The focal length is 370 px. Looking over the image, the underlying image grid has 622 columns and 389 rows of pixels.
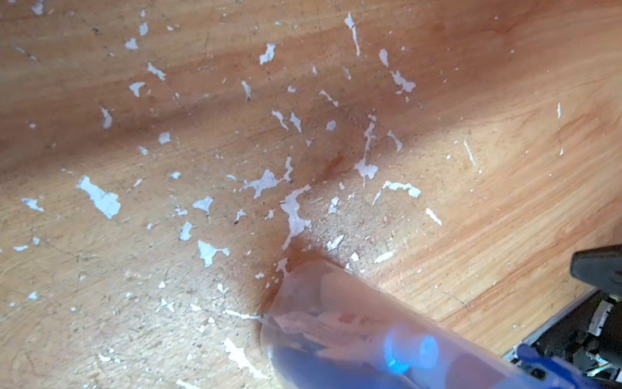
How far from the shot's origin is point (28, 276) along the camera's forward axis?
0.537ft

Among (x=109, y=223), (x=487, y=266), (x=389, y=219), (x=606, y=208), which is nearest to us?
(x=109, y=223)

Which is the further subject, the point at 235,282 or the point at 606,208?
the point at 606,208

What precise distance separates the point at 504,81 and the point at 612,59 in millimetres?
142

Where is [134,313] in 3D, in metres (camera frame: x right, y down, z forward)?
(-0.086, 0.055, 0.184)

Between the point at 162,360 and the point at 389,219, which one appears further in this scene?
the point at 389,219

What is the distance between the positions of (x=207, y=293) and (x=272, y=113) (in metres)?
0.096

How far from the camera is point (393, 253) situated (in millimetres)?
250

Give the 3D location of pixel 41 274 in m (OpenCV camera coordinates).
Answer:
(-0.117, 0.033, 0.166)

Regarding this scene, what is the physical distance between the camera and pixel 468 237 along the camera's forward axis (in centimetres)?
28.0

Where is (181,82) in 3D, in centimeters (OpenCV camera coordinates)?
(-6.0, -4.9, 17.9)

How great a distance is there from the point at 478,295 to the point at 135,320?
0.812 feet

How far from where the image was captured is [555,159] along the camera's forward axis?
313 mm

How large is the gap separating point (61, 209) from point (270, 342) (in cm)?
11.7

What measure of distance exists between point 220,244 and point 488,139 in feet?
0.670

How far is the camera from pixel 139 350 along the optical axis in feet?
0.616

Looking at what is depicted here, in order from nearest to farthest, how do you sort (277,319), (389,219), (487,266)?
(277,319) → (389,219) → (487,266)

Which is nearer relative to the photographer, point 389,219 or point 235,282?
point 235,282

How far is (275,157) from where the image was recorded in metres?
0.204

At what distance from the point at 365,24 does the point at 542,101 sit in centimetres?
17.2

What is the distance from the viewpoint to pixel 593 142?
0.334 metres

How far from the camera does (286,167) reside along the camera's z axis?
20.8 centimetres

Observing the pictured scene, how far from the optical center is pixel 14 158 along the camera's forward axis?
15.6cm
